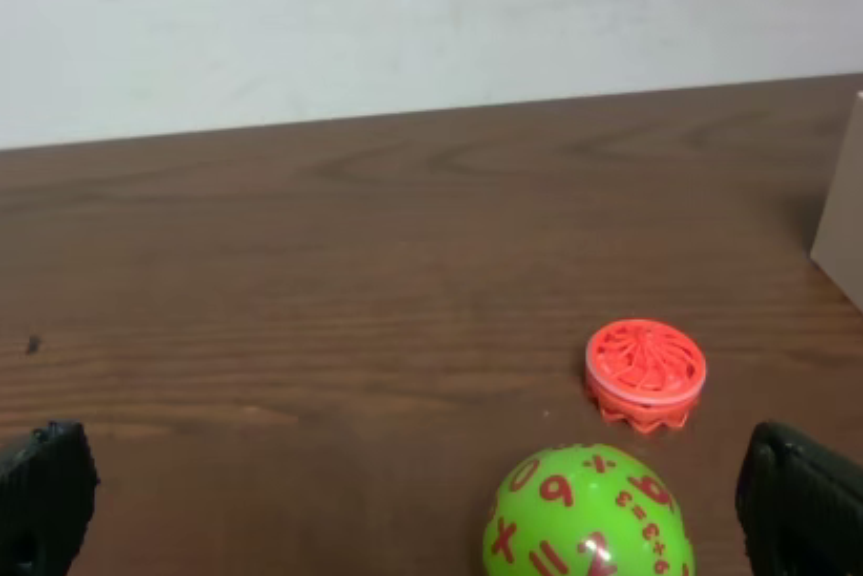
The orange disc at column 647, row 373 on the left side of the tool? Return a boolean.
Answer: false
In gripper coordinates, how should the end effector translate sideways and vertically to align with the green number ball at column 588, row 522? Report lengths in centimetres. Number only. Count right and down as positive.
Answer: 5.5, 9.5
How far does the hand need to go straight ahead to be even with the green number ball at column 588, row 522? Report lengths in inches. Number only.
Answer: 2.7
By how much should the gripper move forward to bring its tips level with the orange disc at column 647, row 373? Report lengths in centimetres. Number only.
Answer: 16.8
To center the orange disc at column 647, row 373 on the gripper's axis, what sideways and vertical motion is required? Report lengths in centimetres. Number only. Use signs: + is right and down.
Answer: 10.7, 12.1
